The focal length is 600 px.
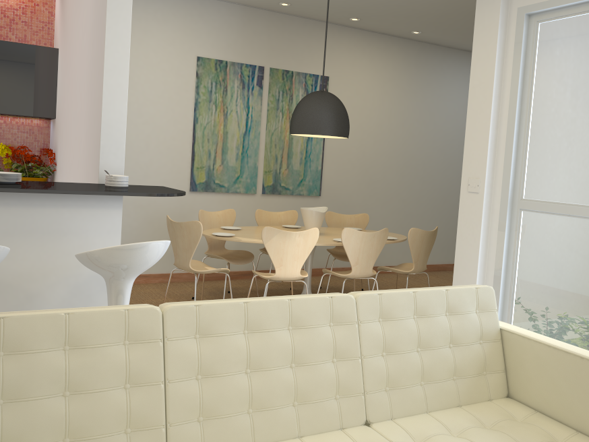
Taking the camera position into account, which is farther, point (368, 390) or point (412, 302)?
point (412, 302)

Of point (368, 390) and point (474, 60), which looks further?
point (474, 60)

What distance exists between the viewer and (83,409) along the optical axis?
184cm

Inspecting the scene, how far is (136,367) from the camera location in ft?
6.34

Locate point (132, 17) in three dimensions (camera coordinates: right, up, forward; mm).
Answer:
(-1698, 2129, 6185)

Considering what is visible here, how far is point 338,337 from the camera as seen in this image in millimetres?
2318

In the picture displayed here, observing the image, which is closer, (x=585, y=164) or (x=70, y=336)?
(x=70, y=336)

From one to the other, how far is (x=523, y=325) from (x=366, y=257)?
4.69ft

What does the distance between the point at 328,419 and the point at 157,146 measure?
480cm

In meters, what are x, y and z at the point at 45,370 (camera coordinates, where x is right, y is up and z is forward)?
(-0.74, -0.44, 1.80)

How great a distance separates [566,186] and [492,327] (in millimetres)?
1906

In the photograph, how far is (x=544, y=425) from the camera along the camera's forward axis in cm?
243

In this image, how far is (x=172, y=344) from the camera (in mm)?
1998

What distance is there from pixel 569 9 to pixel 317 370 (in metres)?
3.33

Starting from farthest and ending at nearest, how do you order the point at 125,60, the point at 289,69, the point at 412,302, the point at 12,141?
the point at 289,69, the point at 12,141, the point at 125,60, the point at 412,302

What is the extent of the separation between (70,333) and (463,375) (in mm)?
1633

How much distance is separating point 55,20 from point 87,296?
3.69m

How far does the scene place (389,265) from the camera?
824cm

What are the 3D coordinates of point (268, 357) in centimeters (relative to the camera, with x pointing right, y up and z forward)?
(-9, -49, 216)

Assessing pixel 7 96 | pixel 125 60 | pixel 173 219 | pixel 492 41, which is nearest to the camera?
pixel 125 60

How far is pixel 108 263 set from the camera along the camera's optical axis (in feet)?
9.14

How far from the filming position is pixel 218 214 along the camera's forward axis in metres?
6.19

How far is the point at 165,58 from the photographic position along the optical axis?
21.0ft
